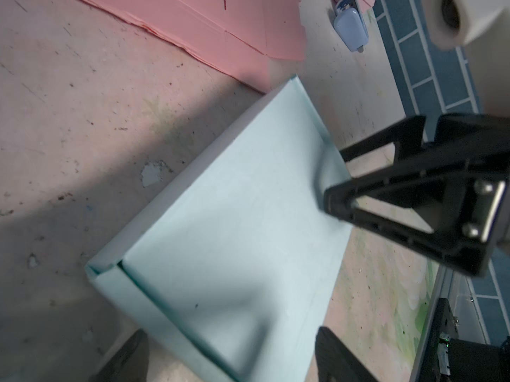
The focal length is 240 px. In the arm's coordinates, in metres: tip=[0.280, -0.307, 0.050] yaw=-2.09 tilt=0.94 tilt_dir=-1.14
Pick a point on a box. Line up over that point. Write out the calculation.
Box: pixel (231, 234)
Where the gripper would land: (228, 339)
Gap right in the picture ~ 0.000 m
Gap up in the picture ~ 0.039 m
Picture right, in the arm's axes = (cos(yaw), sin(yaw)) = (cos(-2.09), sin(-2.09)) = (-0.496, -0.868)
Picture up, in the arm's axes = (-sin(yaw), cos(yaw)) = (0.868, -0.496)
Move = gap right * picture right + gap up * picture up = 0.000 * (-0.496, -0.868) + 0.039 * (0.868, -0.496) = (0.034, -0.019) m
Goal = tip + move = (0.280, -0.307) + (0.034, -0.019) = (0.314, -0.326) m
Length of the move = sqrt(0.034**2 + (-0.019)**2) = 0.039 m
Lined up to begin with (within 0.02 m)? 0.039 >= 0.02, so no
